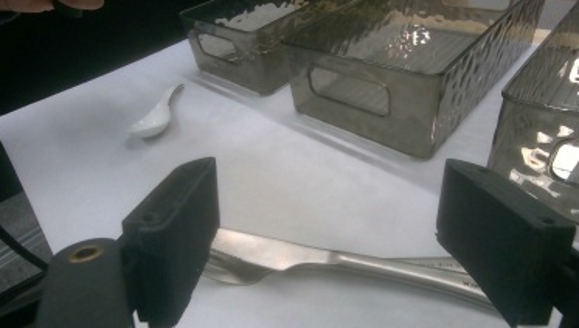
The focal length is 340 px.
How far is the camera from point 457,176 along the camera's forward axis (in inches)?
3.60

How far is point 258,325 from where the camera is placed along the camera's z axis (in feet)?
0.642

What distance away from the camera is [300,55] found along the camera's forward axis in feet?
0.970

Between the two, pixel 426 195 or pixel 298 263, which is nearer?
pixel 298 263

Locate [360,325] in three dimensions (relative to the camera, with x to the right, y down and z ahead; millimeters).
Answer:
(39, 89, 186)

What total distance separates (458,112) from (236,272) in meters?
0.216

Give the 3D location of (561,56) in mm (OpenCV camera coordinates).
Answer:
(248, -98, 298)

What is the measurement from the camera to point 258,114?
1.195 ft

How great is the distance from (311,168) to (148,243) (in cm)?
22.5

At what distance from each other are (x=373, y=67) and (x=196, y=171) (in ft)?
0.632

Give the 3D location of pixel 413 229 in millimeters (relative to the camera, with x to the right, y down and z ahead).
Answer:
(83, 44, 225)

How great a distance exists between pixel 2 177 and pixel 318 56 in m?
1.465

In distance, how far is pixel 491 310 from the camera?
0.179 meters

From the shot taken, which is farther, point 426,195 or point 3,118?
point 3,118

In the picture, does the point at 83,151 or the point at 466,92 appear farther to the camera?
the point at 83,151

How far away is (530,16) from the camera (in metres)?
0.325

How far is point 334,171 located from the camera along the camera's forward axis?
279mm

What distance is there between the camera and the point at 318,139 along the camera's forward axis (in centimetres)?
31.4

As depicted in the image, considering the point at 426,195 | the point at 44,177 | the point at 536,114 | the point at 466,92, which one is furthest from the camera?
the point at 44,177

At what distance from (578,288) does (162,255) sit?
8.0 cm

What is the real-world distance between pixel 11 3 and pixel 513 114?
419mm

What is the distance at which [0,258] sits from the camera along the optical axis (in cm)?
120.8

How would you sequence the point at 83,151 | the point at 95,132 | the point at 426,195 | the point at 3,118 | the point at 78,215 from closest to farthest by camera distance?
the point at 426,195 → the point at 78,215 → the point at 83,151 → the point at 95,132 → the point at 3,118
